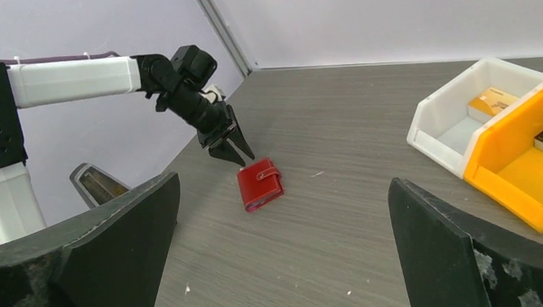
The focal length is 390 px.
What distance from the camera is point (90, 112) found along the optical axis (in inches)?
35.18

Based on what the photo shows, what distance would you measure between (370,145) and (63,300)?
65.8cm

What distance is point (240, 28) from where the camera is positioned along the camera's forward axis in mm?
1081

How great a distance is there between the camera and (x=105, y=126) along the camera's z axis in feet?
3.020

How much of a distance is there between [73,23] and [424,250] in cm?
92.2

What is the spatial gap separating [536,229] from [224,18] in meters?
0.906

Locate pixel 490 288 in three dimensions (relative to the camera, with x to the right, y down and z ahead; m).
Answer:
(0.042, 0.026, 0.074)

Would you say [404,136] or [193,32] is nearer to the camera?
[404,136]

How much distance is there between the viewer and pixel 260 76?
3.610 feet

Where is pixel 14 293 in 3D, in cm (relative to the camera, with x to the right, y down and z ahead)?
(-4.1, 2.2, 6.4)

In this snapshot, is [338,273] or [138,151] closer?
[338,273]

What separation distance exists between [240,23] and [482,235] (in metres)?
1.056

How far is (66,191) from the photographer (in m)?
0.877

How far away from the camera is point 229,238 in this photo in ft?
2.263

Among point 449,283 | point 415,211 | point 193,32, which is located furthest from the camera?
point 193,32

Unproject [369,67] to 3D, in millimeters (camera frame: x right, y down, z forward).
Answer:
(226, -197, 878)

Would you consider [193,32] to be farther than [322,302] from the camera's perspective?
Yes

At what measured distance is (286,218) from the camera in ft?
2.170

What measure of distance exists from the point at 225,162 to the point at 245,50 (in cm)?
42.4

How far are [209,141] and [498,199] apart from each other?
481 mm

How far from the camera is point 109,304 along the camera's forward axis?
0.097m

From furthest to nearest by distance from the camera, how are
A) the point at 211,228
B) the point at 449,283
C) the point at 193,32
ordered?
the point at 193,32 > the point at 211,228 > the point at 449,283

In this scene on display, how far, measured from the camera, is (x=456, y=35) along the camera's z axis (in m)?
0.738
